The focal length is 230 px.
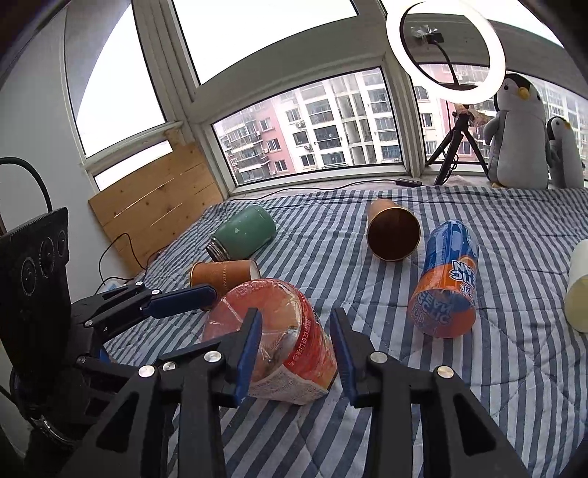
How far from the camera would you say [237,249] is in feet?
1.25

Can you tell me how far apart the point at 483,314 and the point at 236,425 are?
0.27 meters

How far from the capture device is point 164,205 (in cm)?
63.3

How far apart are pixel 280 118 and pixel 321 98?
155 millimetres

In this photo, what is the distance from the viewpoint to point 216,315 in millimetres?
157

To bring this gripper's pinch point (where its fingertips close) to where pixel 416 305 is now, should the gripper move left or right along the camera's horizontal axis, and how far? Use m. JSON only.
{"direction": "right", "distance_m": 0.104}

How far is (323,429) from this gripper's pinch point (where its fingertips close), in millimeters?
107

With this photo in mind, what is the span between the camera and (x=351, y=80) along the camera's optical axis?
1.506 ft

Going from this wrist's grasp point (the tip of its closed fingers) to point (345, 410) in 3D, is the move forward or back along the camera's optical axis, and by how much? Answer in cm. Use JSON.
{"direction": "forward", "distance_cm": 2.3}

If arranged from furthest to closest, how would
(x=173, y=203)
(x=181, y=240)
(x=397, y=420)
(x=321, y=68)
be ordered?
(x=173, y=203)
(x=181, y=240)
(x=321, y=68)
(x=397, y=420)

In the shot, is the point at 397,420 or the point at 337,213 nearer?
the point at 397,420

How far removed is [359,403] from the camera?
0.212 ft

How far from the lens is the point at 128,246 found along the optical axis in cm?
53.2

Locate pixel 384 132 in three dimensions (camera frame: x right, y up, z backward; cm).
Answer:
(24.6, 33.7, -52.5)

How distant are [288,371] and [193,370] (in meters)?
0.07

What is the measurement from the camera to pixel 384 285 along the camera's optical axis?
25.5cm

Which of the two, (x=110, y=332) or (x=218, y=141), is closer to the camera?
(x=110, y=332)

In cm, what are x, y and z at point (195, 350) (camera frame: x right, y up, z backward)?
(-5.2, -5.1, -10.4)

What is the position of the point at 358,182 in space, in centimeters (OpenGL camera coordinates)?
(17.2, 19.9, -58.0)

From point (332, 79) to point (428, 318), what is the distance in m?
0.62

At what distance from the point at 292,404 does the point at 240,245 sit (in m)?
0.27

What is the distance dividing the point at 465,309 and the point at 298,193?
0.56m

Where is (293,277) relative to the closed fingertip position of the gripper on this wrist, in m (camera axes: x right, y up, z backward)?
(-0.003, 0.005, -0.194)

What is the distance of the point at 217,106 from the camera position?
1.997 feet

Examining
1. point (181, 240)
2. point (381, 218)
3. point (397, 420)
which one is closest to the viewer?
point (397, 420)

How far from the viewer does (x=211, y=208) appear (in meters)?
0.71

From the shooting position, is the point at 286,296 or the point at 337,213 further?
the point at 337,213
